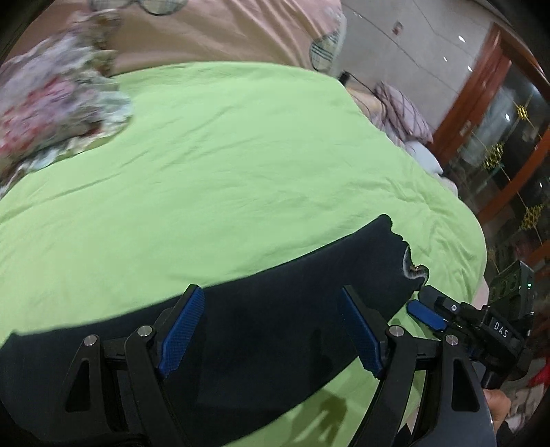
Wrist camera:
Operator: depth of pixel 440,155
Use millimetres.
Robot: That's 1246 millimetres.
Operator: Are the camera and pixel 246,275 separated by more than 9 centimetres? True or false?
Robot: True.
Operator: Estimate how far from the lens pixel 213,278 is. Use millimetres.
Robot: Maybe 172 millimetres.
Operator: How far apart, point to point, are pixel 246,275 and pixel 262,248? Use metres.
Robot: Estimated: 0.032 metres.
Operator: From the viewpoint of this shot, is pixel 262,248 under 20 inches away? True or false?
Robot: True.
